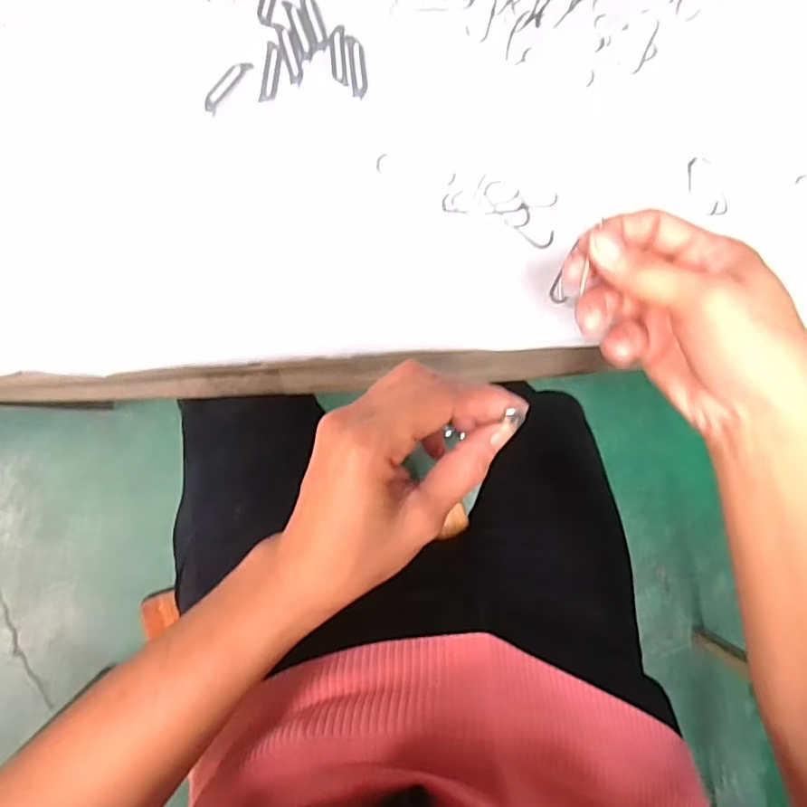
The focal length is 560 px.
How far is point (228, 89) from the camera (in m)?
0.325
